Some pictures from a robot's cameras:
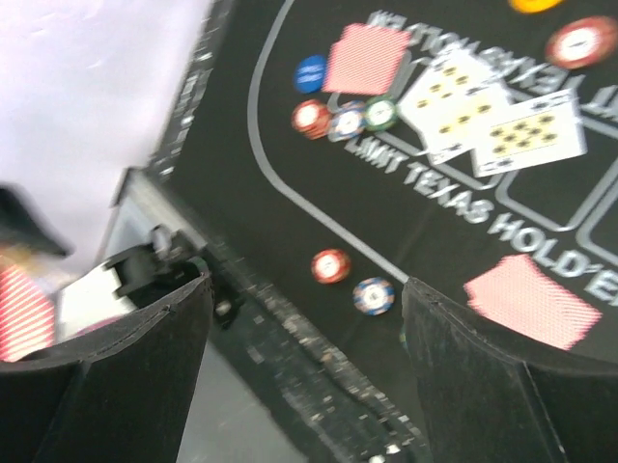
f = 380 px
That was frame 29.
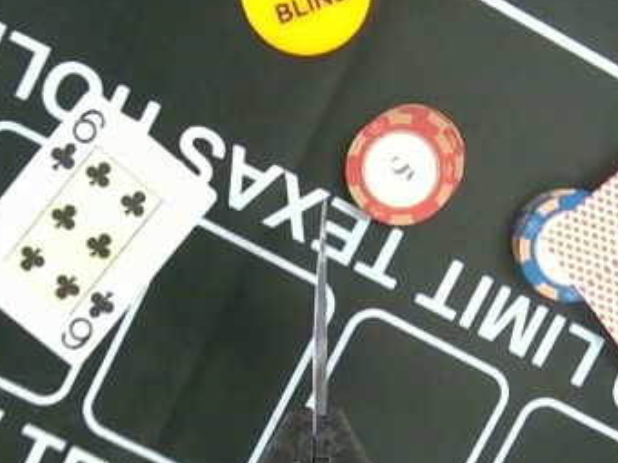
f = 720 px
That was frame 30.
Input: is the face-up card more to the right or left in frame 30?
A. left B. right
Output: A
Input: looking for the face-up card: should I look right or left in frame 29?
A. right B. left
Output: A
